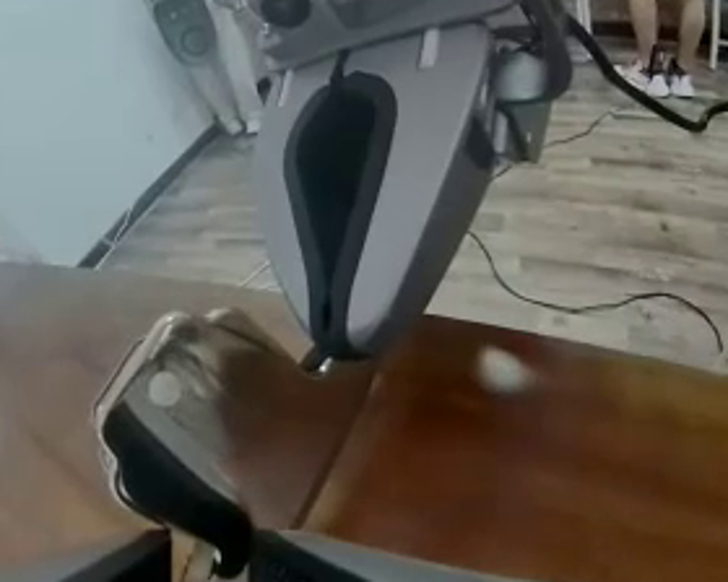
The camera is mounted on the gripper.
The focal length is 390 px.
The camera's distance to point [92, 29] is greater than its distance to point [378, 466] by 1.49 m.
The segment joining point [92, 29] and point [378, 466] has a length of 2.58 m.
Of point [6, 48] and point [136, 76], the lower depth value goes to point [6, 48].
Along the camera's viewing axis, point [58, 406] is 0.20 m out.
